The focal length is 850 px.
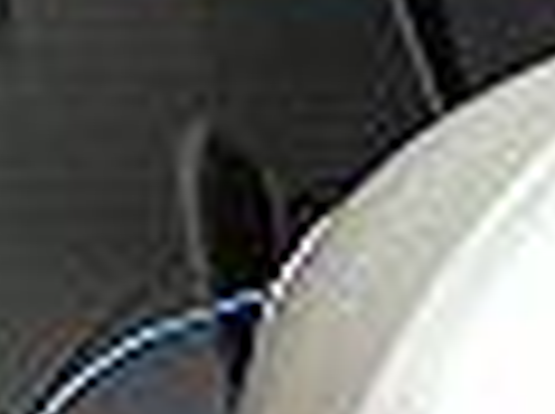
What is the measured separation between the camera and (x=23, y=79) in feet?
1.457

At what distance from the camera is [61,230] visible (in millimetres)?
437

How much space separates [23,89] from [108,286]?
11.6cm

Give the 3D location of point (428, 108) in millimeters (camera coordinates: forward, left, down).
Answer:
(625, -101, -70)

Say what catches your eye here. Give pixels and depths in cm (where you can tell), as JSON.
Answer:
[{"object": "dark grey plate", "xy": [42, 164], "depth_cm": 43.9}, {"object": "thin blue cable", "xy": [70, 390]}]

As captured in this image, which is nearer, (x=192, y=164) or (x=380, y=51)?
(x=192, y=164)

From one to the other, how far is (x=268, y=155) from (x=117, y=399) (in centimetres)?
17.4

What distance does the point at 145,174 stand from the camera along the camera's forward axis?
1.534 ft

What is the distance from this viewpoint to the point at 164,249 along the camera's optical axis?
1.519ft

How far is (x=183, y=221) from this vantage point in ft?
1.550

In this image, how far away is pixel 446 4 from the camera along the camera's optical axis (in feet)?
2.064

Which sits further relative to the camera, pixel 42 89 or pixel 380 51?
pixel 380 51

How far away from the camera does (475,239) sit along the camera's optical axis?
168mm

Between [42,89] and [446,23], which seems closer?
[42,89]

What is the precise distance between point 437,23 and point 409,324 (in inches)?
19.42

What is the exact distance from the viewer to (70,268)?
0.435 meters

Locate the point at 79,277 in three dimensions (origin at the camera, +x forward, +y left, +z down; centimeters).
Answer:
(43.7, 10.3, 3.7)

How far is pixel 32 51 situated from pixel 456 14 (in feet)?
1.038
